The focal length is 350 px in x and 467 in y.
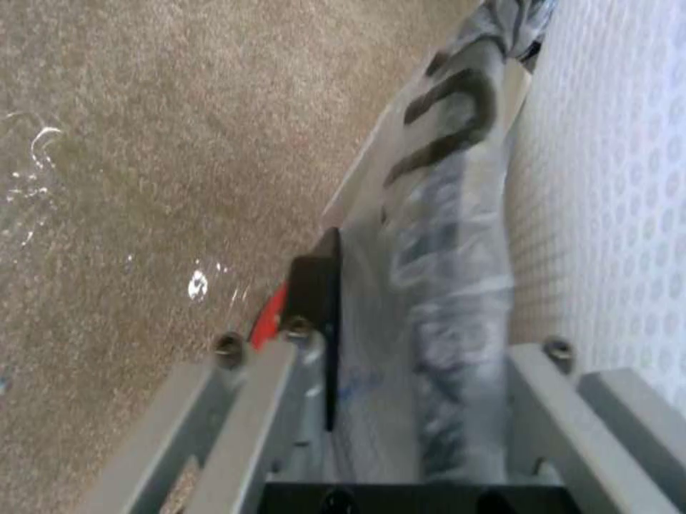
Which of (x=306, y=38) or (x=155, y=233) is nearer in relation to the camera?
(x=155, y=233)

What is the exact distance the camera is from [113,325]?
23.9 cm

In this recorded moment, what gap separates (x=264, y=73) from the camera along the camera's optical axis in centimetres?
35.6

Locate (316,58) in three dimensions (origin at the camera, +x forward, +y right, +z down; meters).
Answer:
(0.403, -0.030, -0.169)

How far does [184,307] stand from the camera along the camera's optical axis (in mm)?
268

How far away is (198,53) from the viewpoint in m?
0.317

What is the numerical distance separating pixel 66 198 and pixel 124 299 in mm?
64

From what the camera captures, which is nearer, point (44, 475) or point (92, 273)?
point (44, 475)

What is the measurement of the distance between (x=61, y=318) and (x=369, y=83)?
0.373 m

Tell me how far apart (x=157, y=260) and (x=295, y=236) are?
124mm

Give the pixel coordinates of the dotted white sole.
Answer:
[608, 215]

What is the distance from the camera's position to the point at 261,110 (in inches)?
13.60

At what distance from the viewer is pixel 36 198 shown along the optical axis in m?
0.228

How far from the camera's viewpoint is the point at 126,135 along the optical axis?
0.879 ft

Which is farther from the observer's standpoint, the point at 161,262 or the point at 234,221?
the point at 234,221

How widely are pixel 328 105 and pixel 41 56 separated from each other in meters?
0.252

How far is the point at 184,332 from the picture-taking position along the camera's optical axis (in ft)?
0.868

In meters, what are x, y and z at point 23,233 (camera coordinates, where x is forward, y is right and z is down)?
(0.221, -0.204, -0.010)
